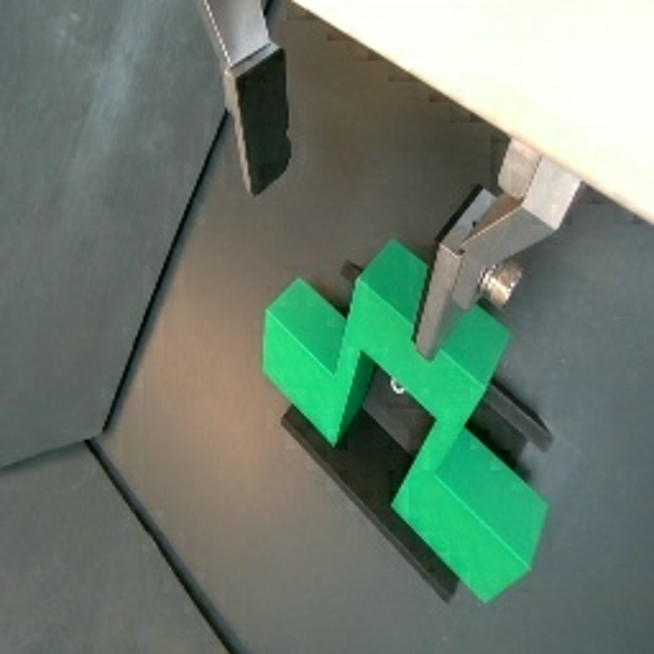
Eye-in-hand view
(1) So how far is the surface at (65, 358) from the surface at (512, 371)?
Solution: ~33 centimeters.
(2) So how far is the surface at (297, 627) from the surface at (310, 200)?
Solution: ~23 centimeters.
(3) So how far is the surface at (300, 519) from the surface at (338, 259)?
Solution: ~14 centimeters.
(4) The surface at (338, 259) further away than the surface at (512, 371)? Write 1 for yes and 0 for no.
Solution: 1
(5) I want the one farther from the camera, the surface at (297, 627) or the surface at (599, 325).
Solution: The surface at (297, 627).
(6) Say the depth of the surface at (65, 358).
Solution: ~32 centimeters.
